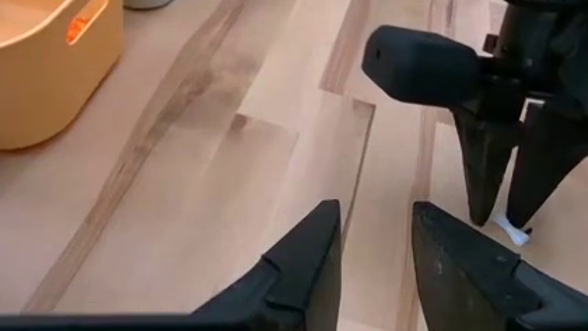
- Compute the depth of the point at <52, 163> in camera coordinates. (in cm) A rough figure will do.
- 26 cm
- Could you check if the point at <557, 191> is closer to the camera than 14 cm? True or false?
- false
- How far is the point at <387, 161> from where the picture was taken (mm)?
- 285 mm
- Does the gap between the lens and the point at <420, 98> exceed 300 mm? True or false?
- false
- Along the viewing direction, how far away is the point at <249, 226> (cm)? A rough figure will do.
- 25 cm
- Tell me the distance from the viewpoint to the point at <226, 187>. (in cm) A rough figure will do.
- 26 cm
